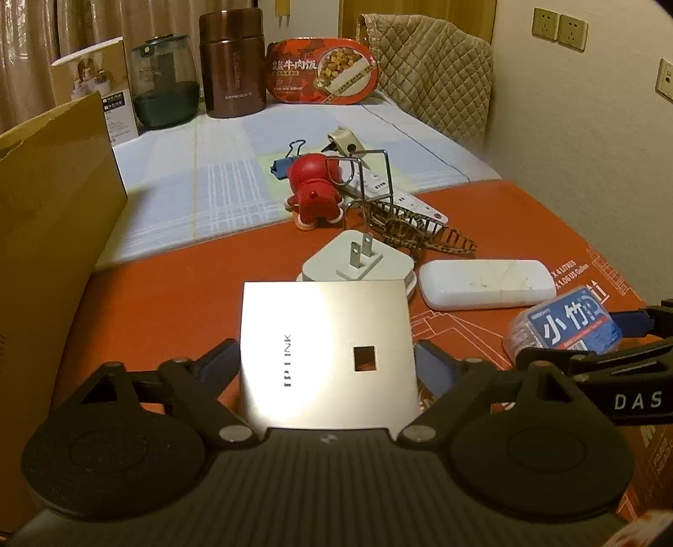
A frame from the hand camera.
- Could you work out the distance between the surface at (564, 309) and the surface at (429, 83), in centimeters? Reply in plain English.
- Taking depth into account, the surface at (564, 309) and the surface at (429, 83) are 66.9 centimeters apart.
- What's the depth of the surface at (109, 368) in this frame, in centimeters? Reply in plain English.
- The z-distance from the camera to the surface at (109, 368) is 7.7 centimeters.
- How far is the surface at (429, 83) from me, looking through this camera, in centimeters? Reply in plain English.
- The z-distance from the camera to the surface at (429, 83) is 62.7 centimeters.
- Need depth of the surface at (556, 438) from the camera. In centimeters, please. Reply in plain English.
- Seen from the camera, the surface at (556, 438) lies at a depth of 4.7 centimeters.
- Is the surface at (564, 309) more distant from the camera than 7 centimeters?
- yes
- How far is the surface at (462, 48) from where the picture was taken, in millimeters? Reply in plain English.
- In camera coordinates, the surface at (462, 48) has a depth of 592 millimeters.
